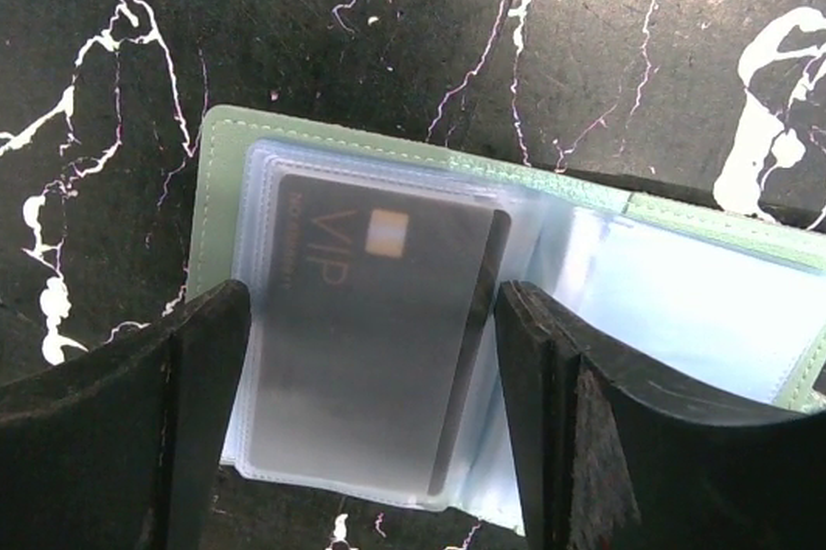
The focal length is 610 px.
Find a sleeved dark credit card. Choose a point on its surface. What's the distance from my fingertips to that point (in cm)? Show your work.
Where the fingertips would meet: at (371, 292), depth ~ 14.9 cm
Sleeved dark credit card: at (381, 283), depth ~ 15.4 cm
Ahead = object depth - fingertip depth = 15.4 - 14.9 = 0.5 cm
Right of the fingertips ~ 0.2 cm
Down from the fingertips ~ -0.2 cm
Total distance = sqrt(ahead**2 + right**2 + down**2) = sqrt(0.5**2 + 0.2**2 + (-0.2)**2) = 0.6 cm
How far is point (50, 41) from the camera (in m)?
0.144
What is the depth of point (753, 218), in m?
0.147
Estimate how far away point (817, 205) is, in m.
0.145
